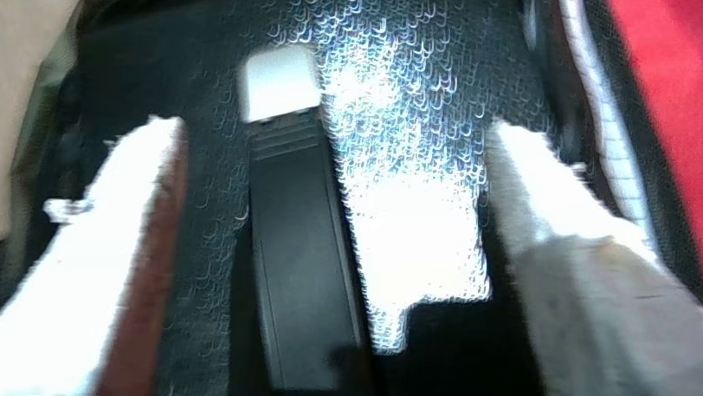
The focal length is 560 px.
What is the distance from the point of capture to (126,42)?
197mm

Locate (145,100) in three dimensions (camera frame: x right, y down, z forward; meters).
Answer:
(-0.072, -0.034, 0.189)

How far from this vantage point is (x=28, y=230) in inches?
7.83

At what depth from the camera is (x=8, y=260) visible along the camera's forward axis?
0.200 meters

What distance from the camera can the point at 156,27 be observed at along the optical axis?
19.5 cm

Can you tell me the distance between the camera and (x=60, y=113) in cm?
20.1

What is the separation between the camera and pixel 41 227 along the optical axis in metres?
0.198

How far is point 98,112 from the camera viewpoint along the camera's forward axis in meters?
0.194

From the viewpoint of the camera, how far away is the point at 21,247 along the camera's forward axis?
0.646ft

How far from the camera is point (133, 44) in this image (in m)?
0.196
